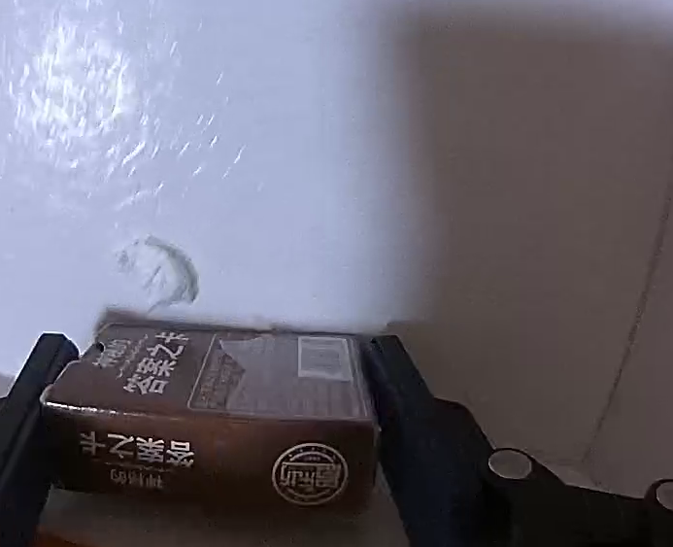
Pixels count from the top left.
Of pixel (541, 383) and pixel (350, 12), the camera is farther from pixel (541, 383).
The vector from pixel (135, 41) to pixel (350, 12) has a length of 2 inches.
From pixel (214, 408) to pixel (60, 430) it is 1 inch.
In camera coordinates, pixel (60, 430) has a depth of 3 inches.
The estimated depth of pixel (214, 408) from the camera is 4 inches.
